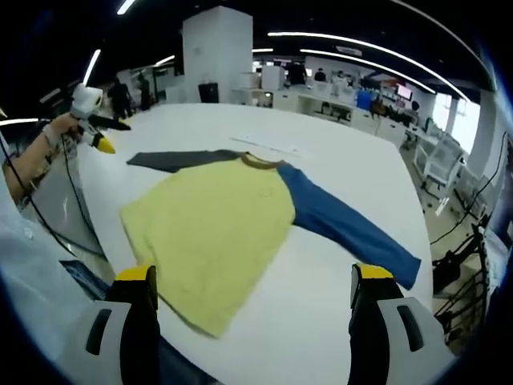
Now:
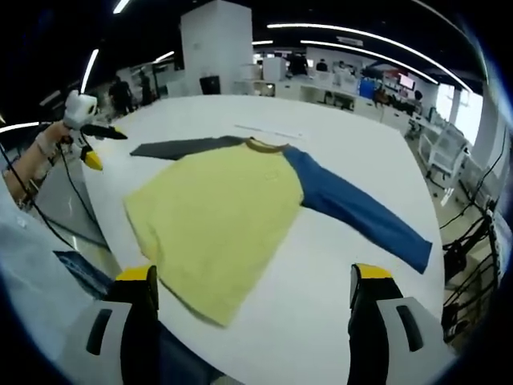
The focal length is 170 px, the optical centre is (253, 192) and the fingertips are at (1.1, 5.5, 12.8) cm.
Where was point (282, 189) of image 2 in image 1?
[276, 207]
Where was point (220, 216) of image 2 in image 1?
[215, 232]
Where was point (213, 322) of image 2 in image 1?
[207, 334]
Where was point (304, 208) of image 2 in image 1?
[295, 226]
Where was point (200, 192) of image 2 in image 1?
[196, 207]
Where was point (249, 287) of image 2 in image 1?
[241, 302]
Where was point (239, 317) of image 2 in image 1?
[230, 330]
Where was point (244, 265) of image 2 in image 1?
[236, 281]
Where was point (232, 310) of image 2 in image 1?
[223, 323]
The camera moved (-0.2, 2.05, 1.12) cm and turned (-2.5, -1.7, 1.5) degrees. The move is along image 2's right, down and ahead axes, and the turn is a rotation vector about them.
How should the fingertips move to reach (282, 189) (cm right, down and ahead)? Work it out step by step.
In image 1: (276, 207)
Lens distortion: small
Without the rotation = (276, 207) rotated by (2.5, 1.7, -1.5) degrees = (281, 199)
Disparity in y = 199 - 189 = 10 px
Pixels from centre = 199 - 192 = 7 px
Depth = (focal length · move down - pixels from centre · move ahead) / disparity = (170 · 2.05 - 7 · 1.12) / 10 = (348.5 - 7.84) / 10 = 340.66 / 10 = 34.1 cm
Right of the camera = (x - centre x) · depth / focal length = (282 - 253) · 34.1 / 170 = 5.8 cm
Down from the camera = (y - centre y) · depth / focal length = (189 - 192) · 34.1 / 170 = -0.6 cm
Offset = (right, down, depth) - fingertips = (5.8, -0.6, 34.1) - (1.1, 5.5, 12.8) = (4.7, -6.1, 21.3) cm
Would closing now pinch that exact spot? no
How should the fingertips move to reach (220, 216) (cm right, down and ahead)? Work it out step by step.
In image 1: (215, 232)
Lens distortion: too large to triangulate
Depth by eye ≈ 28.6 cm
Right of the camera = (x - centre x) · depth / focal length = (220 - 253) · 28.6 / 170 = -5.6 cm
Down from the camera = (y - centre y) · depth / focal length = (216 - 192) · 28.6 / 170 = 4.0 cm
Offset = (right, down, depth) - fingertips = (-5.6, 4.0, 28.6) - (1.1, 5.5, 12.8) = (-6.7, -1.5, 15.8) cm
Would closing now pinch that exact spot? no
